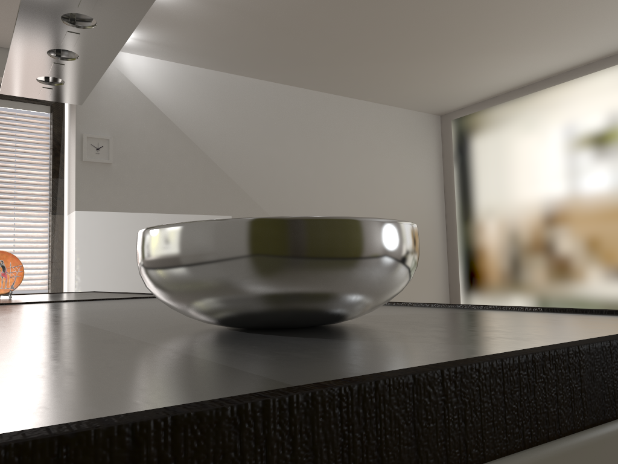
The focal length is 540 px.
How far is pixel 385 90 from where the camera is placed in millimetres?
4598

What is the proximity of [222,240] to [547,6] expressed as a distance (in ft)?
11.2

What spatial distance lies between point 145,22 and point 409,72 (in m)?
2.02

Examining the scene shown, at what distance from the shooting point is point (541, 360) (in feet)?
1.05

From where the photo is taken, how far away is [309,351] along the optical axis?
1.26 ft

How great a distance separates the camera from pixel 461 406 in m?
0.28

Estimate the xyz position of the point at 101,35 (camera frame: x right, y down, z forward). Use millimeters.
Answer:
(-679, -642, 1748)

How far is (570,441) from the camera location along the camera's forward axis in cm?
33

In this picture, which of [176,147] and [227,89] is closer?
[176,147]

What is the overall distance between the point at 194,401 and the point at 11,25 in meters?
3.52

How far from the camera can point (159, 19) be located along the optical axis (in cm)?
324

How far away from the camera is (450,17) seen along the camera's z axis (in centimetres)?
331

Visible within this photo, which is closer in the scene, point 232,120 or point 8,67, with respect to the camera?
point 8,67

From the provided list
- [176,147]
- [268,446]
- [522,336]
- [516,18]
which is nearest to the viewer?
[268,446]

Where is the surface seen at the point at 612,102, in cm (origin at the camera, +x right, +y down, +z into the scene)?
(225, -96, 396)

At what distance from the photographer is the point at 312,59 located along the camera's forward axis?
3.90 metres

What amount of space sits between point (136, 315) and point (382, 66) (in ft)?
11.8

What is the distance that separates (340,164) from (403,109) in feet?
3.22

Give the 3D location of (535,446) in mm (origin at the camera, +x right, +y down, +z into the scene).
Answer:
(134, 127, 316)

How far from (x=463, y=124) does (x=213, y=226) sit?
5.01 meters

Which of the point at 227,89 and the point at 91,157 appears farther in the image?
the point at 227,89

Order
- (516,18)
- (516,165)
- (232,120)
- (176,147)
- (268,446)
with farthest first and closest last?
(516,165), (232,120), (176,147), (516,18), (268,446)

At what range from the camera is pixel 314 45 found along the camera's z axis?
3.65 m
